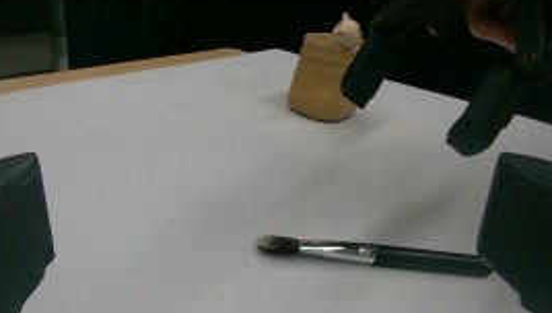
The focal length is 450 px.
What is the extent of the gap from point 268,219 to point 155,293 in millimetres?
101

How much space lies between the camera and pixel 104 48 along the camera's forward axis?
1.996 metres

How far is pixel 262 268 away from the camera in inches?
9.87

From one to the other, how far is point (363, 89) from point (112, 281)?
182 mm

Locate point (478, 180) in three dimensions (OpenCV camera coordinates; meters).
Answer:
(0.178, 0.022, 0.412)

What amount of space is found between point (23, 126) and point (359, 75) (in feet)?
0.898

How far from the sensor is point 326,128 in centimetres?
46.9

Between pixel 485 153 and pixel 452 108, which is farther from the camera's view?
pixel 452 108

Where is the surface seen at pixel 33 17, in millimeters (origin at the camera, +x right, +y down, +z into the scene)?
(-1018, -586, 1824)

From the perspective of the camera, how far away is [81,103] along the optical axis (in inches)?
16.72

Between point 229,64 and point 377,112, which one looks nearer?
point 377,112

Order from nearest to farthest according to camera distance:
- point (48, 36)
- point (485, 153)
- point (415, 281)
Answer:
1. point (415, 281)
2. point (485, 153)
3. point (48, 36)

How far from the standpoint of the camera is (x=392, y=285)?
258 millimetres

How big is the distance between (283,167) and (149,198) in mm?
120

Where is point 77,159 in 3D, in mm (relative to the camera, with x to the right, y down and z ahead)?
(-150, 2, 325)

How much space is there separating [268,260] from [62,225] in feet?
0.405

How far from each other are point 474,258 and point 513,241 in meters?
0.217

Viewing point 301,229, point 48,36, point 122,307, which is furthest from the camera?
point 48,36

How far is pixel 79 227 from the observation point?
253 millimetres

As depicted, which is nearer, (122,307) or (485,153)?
(122,307)

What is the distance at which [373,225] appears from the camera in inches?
12.33

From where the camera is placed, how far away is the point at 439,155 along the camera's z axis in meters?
0.452

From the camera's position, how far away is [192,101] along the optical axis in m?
0.479
